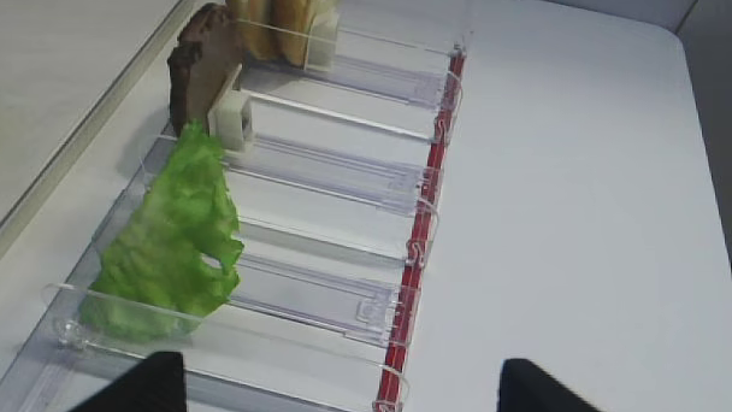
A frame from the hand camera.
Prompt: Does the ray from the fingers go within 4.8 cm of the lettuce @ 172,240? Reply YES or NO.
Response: NO

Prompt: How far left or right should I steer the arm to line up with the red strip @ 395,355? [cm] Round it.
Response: Best guess: 3 cm to the right.

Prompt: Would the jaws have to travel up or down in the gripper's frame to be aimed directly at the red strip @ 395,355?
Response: Move down.

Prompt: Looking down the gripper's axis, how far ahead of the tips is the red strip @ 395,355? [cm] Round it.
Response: Still 18 cm.

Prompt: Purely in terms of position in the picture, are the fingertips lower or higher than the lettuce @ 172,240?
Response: The fingertips are lower in the picture.

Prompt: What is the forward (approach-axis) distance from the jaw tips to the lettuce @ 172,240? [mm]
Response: 160 mm along the approach axis.

